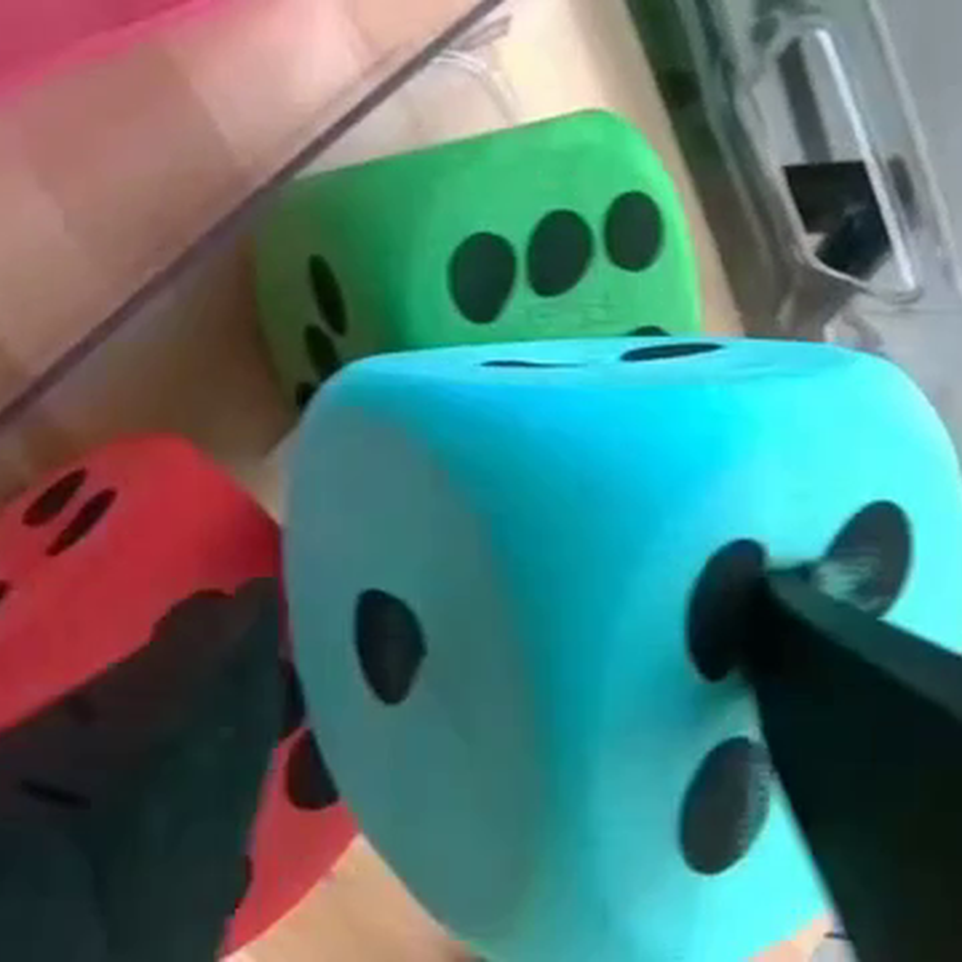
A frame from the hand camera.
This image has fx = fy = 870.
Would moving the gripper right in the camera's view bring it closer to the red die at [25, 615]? No.
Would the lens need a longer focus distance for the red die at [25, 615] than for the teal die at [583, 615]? Yes.
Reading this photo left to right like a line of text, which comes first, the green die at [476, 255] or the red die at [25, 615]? The red die.
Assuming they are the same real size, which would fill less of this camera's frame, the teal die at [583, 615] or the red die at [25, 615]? The red die.
